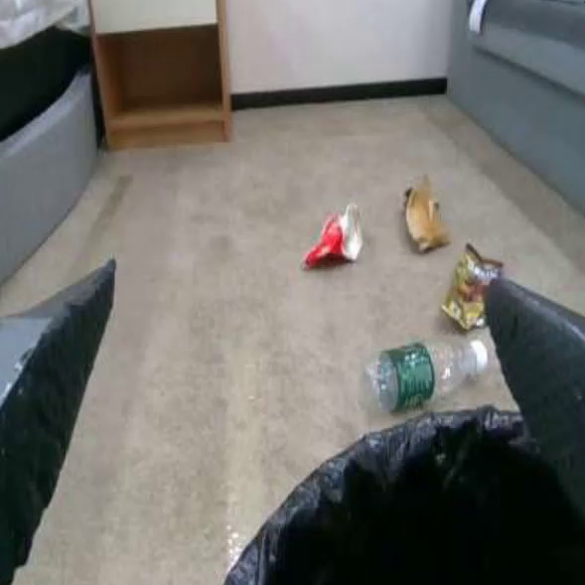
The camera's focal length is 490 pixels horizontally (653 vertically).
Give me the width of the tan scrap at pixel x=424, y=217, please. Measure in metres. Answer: 0.077 metres, roughly.
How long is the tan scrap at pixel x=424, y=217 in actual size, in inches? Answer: Roughly 5.7 inches.
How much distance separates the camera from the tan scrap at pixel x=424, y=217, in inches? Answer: It's about 39.7 inches away.
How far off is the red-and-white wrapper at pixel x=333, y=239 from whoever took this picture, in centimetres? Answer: Roughly 93.8 centimetres.
